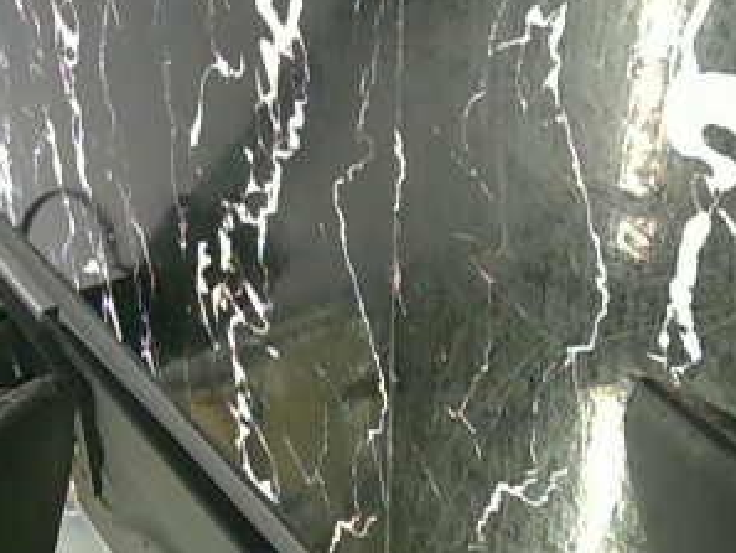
Does the surface at 402,455 sit beyond the 10 cm mark from the camera? Return a boolean.
True

the depth at the surface at 625,95?
15.8 cm

Compute the depth of the surface at 132,157 in camera coordinates.
34.8 cm

